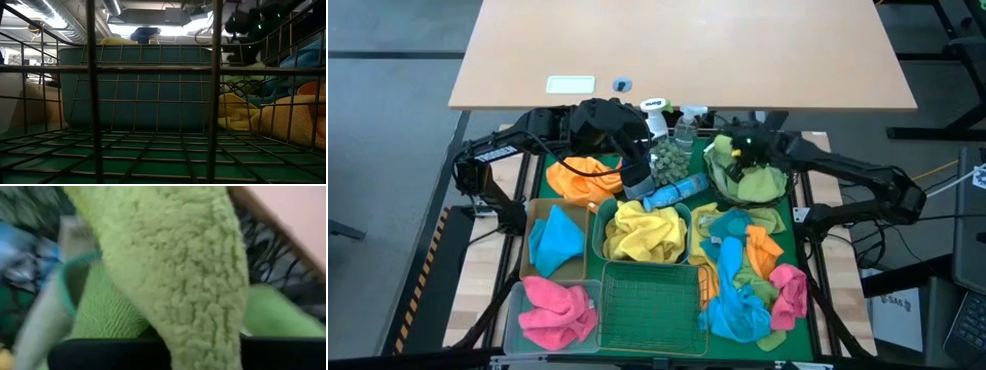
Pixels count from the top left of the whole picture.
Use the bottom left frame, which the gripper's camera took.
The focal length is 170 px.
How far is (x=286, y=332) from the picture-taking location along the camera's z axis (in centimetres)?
15.1

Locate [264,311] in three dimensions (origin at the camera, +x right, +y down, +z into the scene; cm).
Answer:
(10.4, 3.4, 16.6)

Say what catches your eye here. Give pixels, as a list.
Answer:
- green towel (199, 340)

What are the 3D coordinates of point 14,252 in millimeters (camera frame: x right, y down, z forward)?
(-132, -22, 147)

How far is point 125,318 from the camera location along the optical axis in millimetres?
62

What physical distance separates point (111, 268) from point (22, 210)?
0.157m

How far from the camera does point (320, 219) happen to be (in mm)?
322

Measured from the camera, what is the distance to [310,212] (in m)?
0.321

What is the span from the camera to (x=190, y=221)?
0.173 ft

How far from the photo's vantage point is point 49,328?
105 mm

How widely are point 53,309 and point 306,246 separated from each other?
0.393 metres

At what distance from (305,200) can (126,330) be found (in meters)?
0.434

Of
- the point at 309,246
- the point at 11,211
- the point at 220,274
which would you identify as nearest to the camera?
the point at 220,274

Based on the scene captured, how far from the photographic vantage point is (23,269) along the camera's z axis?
15.2cm

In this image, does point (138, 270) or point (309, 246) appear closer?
point (138, 270)

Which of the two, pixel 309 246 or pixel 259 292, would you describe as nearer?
pixel 259 292

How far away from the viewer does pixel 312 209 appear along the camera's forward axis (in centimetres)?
32.4

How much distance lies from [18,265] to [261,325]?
0.239 m
